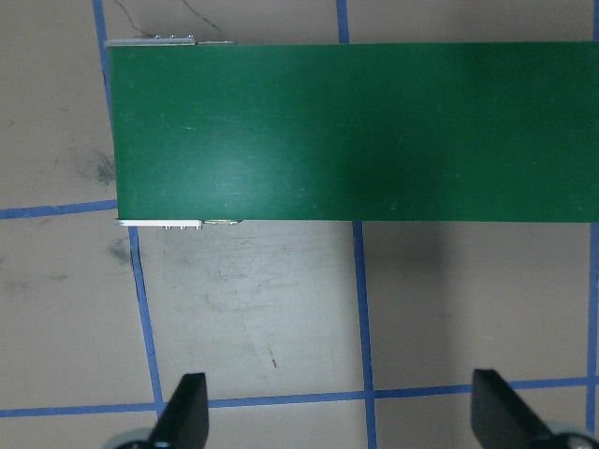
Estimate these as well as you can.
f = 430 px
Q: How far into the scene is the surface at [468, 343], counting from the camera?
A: 18.8 inches
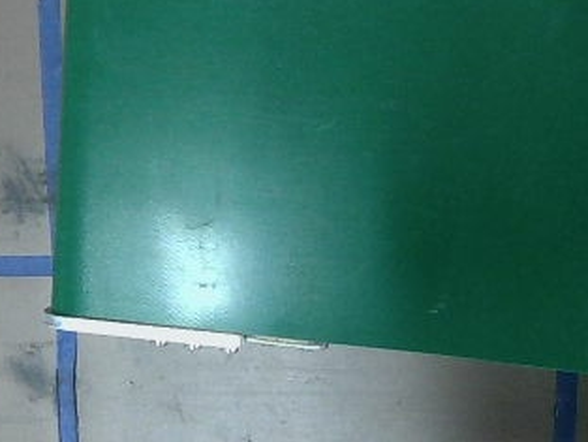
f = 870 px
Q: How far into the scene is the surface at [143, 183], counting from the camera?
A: 13.9 inches
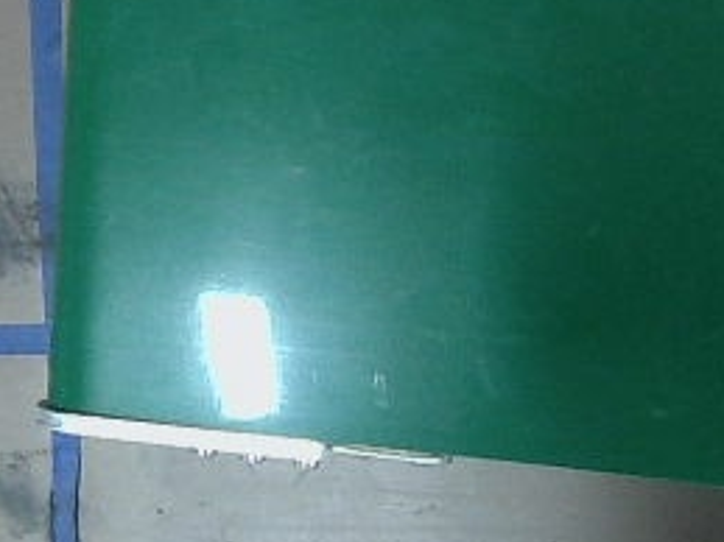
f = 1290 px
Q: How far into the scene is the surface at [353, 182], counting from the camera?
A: 13.8 inches
